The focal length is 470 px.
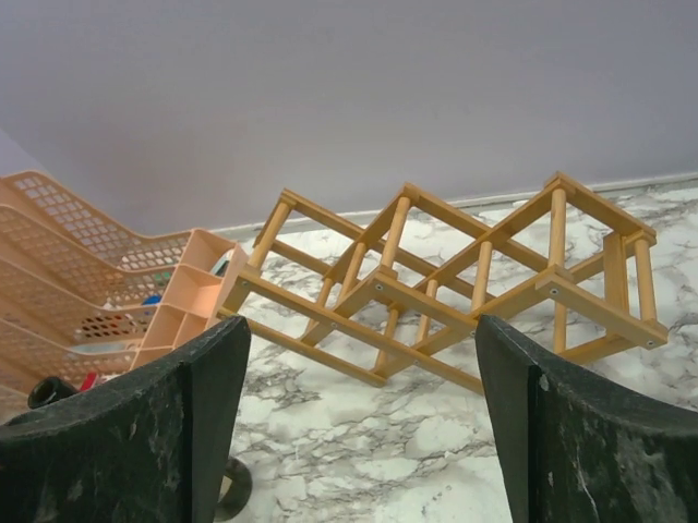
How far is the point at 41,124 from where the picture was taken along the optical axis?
854mm

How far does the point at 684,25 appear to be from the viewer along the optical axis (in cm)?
52.8

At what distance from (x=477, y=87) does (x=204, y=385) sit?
2.064 feet

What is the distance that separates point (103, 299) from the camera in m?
0.908

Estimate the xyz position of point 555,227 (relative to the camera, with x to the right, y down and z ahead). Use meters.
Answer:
(0.179, -0.030, 0.398)

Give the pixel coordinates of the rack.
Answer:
[361, 328]

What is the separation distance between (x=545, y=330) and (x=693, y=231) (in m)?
0.247

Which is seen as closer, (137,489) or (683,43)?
(137,489)

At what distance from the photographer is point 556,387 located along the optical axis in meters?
0.084

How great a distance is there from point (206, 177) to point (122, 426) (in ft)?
2.779

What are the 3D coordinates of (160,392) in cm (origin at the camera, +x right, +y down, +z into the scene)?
(-3.6, 2.5, 9.3)

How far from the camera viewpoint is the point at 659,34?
54.1 cm

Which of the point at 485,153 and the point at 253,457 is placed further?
the point at 485,153

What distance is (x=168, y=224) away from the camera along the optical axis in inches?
39.85

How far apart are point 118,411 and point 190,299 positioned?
766 millimetres

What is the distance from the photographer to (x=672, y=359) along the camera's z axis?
1.677 feet

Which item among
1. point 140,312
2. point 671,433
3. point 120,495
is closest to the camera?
point 671,433

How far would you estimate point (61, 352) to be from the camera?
0.737m
